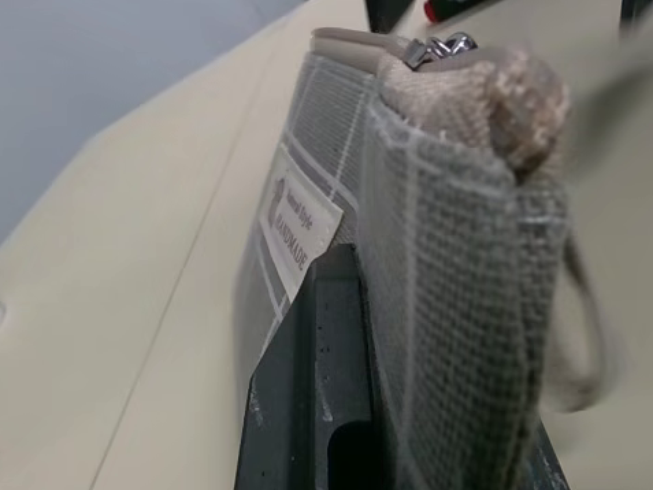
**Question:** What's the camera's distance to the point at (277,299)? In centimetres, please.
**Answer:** Around 14.0 centimetres.

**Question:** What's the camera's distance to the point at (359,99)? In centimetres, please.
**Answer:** Around 12.0 centimetres.

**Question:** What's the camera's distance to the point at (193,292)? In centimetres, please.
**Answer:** Around 28.8 centimetres.

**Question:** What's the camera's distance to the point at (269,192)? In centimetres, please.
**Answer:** Around 17.4 centimetres.

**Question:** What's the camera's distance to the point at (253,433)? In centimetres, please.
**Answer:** Around 6.2 centimetres.

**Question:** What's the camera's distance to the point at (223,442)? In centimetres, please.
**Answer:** Around 19.2 centimetres.

